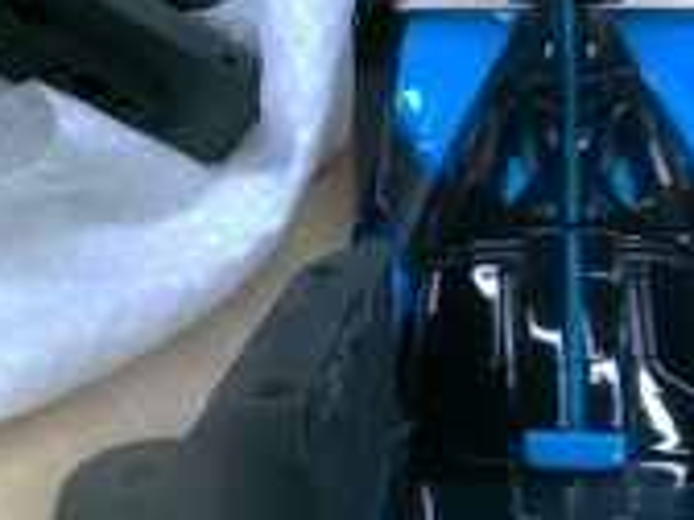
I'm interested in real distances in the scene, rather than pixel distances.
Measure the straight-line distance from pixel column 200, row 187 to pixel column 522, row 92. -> 5.7 centimetres
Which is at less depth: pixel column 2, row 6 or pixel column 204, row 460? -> pixel column 204, row 460
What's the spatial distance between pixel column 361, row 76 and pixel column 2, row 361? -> 6.9 centimetres
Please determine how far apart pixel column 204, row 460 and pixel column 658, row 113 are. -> 8.8 centimetres
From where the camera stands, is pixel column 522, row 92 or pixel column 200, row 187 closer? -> pixel column 522, row 92
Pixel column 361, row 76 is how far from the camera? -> 14.7 centimetres
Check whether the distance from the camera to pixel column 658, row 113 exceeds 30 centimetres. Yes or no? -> no
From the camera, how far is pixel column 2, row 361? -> 14.6 centimetres
